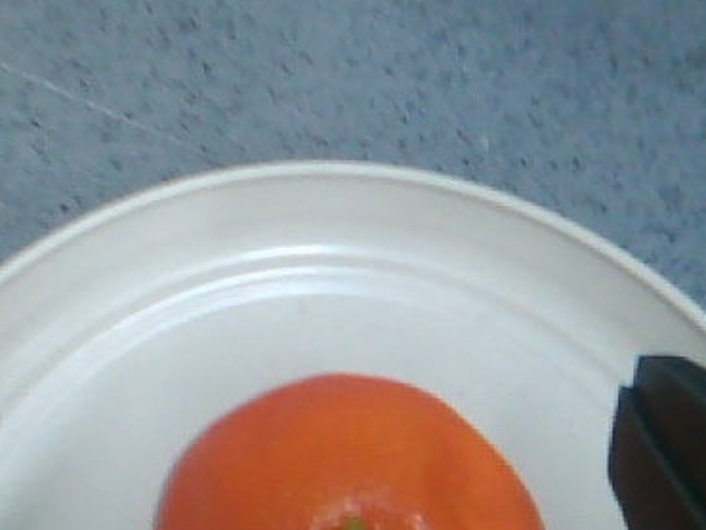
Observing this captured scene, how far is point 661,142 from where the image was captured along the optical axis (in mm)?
262

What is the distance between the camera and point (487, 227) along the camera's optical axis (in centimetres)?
21.5

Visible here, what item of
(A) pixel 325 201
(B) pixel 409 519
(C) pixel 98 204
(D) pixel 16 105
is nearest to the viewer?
(B) pixel 409 519

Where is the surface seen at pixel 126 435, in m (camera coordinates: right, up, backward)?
(-0.049, -0.037, -0.204)

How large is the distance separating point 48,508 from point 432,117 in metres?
0.145

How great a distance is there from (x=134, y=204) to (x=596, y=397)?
0.363 ft

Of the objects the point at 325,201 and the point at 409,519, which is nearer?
the point at 409,519

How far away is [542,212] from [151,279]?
90 mm

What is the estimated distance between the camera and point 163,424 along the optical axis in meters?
0.207

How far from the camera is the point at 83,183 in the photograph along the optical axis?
0.822ft

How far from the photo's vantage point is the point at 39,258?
0.665ft

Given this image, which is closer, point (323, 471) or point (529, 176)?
point (323, 471)

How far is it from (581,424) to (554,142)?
0.086 metres

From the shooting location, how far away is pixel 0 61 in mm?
278

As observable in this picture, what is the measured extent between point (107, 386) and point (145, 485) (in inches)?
0.94

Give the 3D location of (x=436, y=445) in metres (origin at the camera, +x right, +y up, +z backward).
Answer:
(0.013, -0.029, -0.154)

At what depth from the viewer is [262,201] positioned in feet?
0.708

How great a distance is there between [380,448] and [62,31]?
19.5 centimetres

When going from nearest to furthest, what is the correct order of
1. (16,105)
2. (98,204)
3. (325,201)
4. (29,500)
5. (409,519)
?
(409,519) → (29,500) → (325,201) → (98,204) → (16,105)

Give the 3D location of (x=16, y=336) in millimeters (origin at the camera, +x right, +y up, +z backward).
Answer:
(-74, -16, -202)

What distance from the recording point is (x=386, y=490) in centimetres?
14.5

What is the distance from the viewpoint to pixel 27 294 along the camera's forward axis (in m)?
0.202

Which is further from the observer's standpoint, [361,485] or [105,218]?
[105,218]
